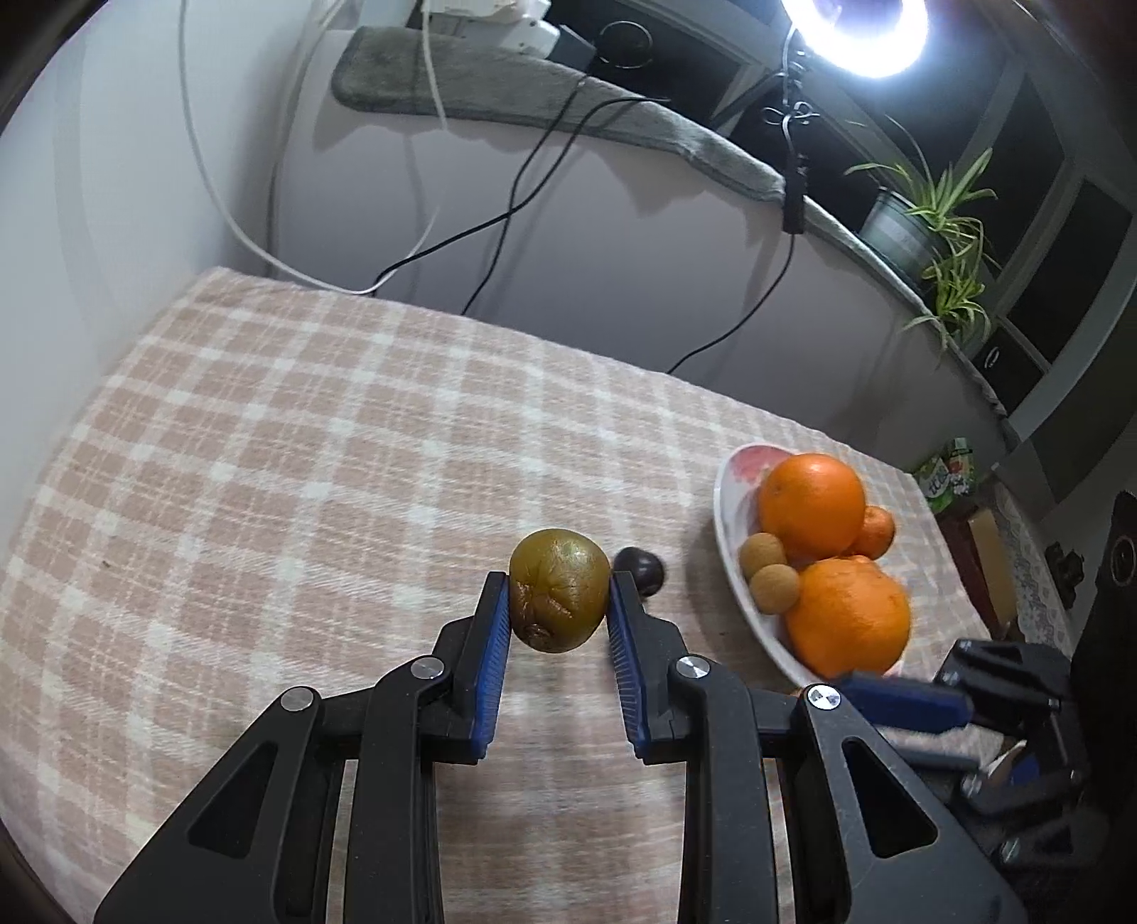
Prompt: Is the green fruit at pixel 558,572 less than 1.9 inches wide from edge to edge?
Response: Yes.

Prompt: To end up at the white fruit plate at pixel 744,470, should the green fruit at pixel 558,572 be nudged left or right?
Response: right

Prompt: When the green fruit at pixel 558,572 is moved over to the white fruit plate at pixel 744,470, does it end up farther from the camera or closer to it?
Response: farther

